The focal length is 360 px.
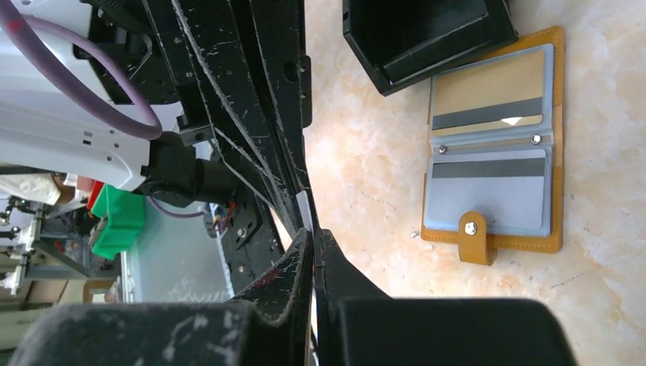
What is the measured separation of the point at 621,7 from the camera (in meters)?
0.229

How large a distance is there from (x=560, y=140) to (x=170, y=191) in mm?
425

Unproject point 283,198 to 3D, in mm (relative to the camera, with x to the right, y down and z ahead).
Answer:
(-18, 7, 168)

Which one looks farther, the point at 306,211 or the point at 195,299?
the point at 195,299

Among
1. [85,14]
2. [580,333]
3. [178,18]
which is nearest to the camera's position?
[178,18]

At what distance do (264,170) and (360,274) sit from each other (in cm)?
9.2

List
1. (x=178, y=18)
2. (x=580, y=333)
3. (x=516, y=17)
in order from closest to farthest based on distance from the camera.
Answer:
(x=178, y=18) < (x=580, y=333) < (x=516, y=17)

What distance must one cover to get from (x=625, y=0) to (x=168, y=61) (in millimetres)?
280

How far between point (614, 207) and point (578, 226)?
0.022 metres

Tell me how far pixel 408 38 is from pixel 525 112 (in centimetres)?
14.7

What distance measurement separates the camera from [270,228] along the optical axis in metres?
0.476

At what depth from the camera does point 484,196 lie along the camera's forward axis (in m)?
0.264

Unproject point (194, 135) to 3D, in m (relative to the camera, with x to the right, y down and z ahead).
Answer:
(-0.074, -0.028, 0.209)

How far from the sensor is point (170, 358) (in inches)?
1.20

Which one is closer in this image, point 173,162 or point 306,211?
point 306,211

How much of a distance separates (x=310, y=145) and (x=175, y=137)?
186mm

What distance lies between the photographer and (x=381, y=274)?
1.098 ft

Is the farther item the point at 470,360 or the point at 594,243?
the point at 594,243

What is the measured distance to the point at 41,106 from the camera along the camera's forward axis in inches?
14.43

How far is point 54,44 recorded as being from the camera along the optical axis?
23.7 cm

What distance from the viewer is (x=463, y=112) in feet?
0.940

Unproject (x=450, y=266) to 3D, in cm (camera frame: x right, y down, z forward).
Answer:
(10.3, 6.7, 28.7)

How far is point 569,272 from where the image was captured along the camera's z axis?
0.744 feet
